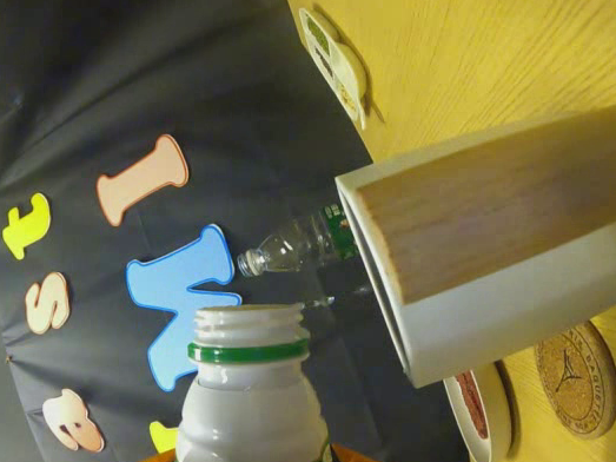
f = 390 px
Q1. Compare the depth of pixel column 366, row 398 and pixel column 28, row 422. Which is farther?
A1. pixel column 28, row 422

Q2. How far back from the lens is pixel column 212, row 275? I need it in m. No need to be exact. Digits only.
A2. 0.83

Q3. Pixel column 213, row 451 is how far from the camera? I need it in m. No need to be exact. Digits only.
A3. 0.09

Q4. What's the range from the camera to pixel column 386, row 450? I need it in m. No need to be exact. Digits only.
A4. 0.65

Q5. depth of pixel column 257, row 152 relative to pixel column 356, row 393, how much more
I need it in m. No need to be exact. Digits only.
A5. 0.16

